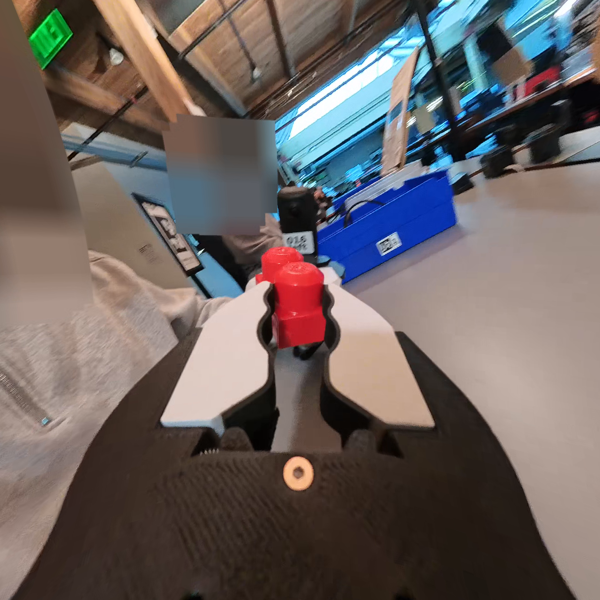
estimated depth of the blue plastic bin at 389,227 (centimetres): 48.0
pixel 497,66 or the red plastic two-stud building brick at 298,305 in front: red plastic two-stud building brick at 298,305
camera-to-pixel 439,32 distance (centimetres): 478.7
